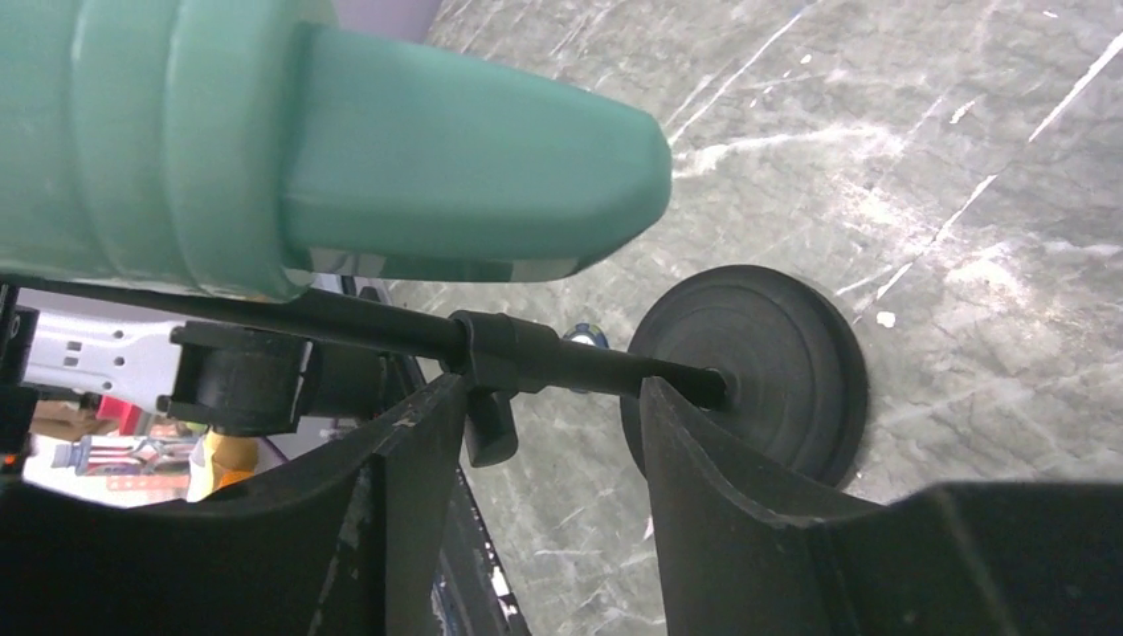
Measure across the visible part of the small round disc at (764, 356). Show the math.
Real size ≈ 10.8 cm
Edge pixels: (666, 294), (865, 420)
Size in pixels = √((865 − 666)² + (420 − 294)²) = 236 px
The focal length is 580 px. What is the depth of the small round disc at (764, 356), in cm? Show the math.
Depth = focal length × real size / size in pixels = 580 × 10.8 / 236 = 26.5 cm
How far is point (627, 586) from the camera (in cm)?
28.6
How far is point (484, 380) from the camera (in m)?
0.16
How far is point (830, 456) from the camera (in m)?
0.22
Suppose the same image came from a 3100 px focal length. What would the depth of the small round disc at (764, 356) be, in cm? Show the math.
Depth = focal length × real size / size in pixels = 3100 × 10.8 / 236 = 141.9 cm
